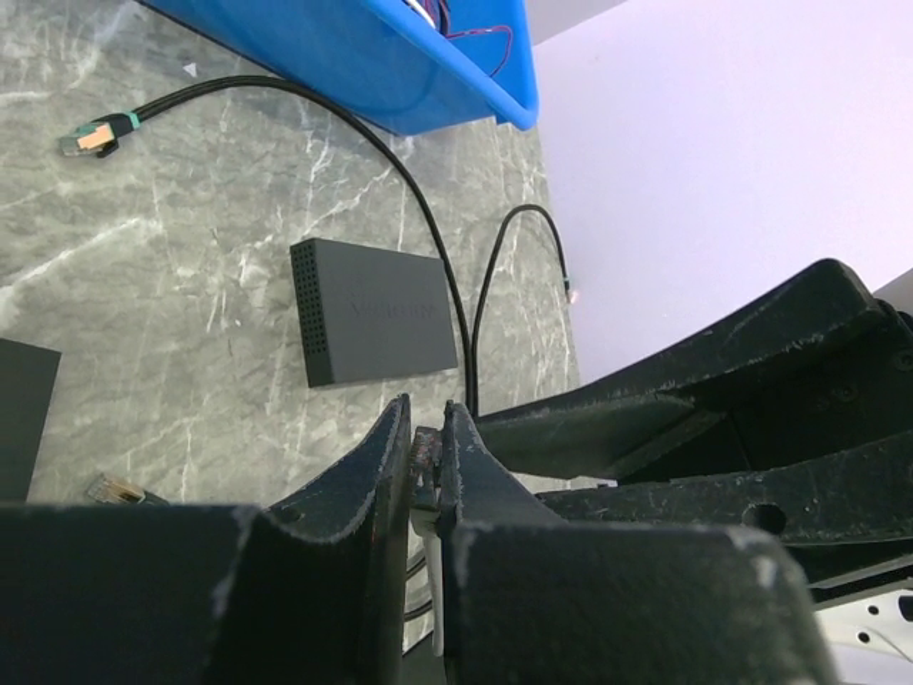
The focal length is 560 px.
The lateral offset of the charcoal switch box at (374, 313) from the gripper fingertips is 0.06 m left.
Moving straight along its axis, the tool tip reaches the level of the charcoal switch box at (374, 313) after 0.20 m.
